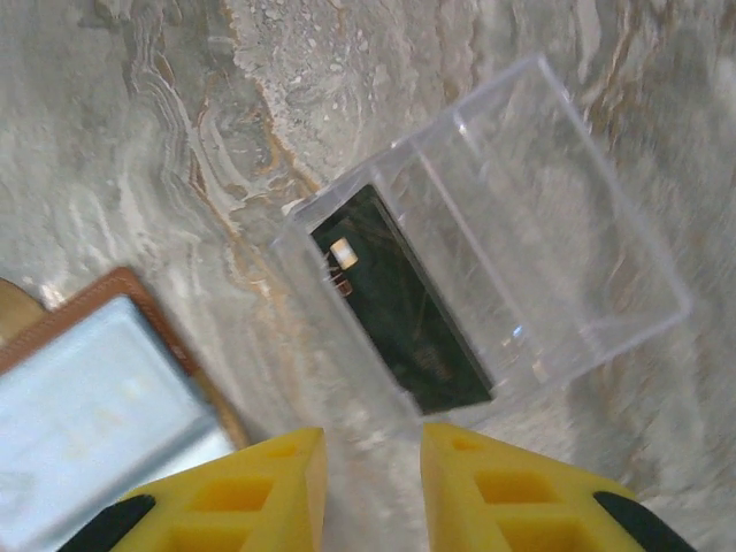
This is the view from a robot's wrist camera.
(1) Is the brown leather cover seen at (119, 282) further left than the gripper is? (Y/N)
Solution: Y
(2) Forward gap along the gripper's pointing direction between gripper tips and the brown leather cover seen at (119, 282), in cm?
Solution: 10.8 centimetres
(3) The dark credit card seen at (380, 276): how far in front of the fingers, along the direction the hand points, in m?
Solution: 0.082 metres
